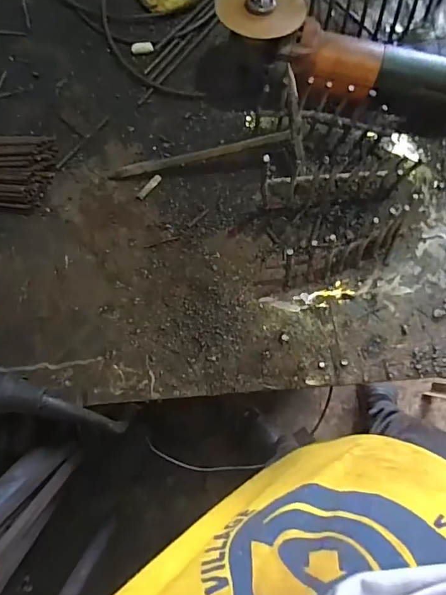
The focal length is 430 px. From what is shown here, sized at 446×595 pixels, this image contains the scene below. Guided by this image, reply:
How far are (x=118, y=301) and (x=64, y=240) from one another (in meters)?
0.095

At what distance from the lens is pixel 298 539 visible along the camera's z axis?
28.3 cm

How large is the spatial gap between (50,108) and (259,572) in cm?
51.0

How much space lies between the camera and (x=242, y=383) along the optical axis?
1.465 ft

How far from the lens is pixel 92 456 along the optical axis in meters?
1.184

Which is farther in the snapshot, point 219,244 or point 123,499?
point 123,499

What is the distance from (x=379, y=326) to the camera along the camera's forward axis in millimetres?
455

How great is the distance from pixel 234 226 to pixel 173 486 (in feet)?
3.347

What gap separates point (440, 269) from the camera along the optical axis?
1.521 feet

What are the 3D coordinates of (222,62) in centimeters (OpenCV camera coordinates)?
(-0.1, -28.4, 50.8)

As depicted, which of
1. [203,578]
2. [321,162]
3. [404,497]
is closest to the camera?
[203,578]

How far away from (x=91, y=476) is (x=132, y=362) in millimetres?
884

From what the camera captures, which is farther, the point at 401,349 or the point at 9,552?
the point at 9,552

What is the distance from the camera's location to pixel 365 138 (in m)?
0.492

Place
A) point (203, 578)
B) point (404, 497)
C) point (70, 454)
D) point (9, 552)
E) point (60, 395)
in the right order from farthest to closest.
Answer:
point (70, 454) → point (9, 552) → point (60, 395) → point (404, 497) → point (203, 578)

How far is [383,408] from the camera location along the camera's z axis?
116.7cm

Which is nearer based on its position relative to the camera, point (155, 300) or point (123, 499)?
point (155, 300)

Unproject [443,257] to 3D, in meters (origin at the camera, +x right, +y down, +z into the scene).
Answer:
(0.236, -0.044, 0.465)

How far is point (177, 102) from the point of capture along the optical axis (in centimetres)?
50.3

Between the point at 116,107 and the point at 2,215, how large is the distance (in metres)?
0.183

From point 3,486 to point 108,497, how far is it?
0.317 meters

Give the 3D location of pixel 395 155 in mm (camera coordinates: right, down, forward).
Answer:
(197, -163, 491)

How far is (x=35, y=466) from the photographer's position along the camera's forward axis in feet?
3.450
